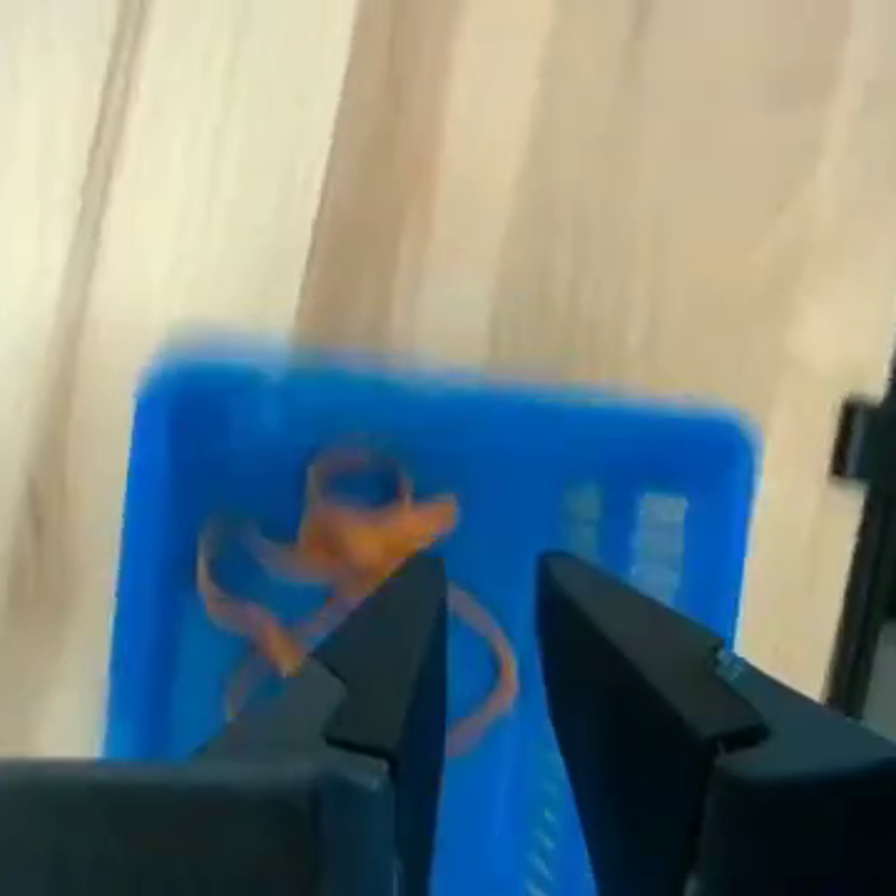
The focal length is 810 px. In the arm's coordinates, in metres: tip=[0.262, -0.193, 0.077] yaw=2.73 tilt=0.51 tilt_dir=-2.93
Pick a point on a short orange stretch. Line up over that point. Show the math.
Short orange stretch: pixel (352, 546)
Where the gripper would land: (320, 526)
Error right in the picture ≈ 0.006 m
Error up in the picture ≈ -0.005 m
Picture right, in the arm's axes = (cos(yaw), sin(yaw)) = (cos(2.73), sin(2.73)) = (-0.916, 0.400)
Picture up, in the arm's axes = (-sin(yaw), cos(yaw)) = (-0.400, -0.916)
Move = error right * picture right + error up * picture up = 0.006 * (-0.916, 0.400) + (-0.005) * (-0.400, -0.916) = (-0.003, 0.007) m
Target = tip + move = (0.262, -0.193) + (-0.003, 0.007) = (0.259, -0.186) m
Distance to move = sqrt((-0.003)^2 + 0.007^2) = 0.008 m
Lined up to begin with (within 0.02 m)? 0.008 < 0.02, so yes
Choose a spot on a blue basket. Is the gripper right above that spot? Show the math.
Blue basket: pixel (586, 474)
Where the gripper would land: (320, 526)
Error right in the picture ≈ 0.059 m
Error up in the picture ≈ 0.010 m
Picture right, in the arm's axes = (cos(yaw), sin(yaw)) = (cos(2.73), sin(2.73)) = (-0.916, 0.400)
Picture up, in the arm's axes = (-sin(yaw), cos(yaw)) = (-0.400, -0.916)
Move = error right * picture right + error up * picture up = 0.059 * (-0.916, 0.400) + 0.010 * (-0.400, -0.916) = (-0.058, 0.014) m
Target = tip + move = (0.262, -0.193) + (-0.058, 0.014) = (0.204, -0.179) m
Distance to move = sqrt((-0.058)^2 + 0.014^2) = 0.060 m
Lined up (within 0.02 m)? 0.060 >= 0.02, so no
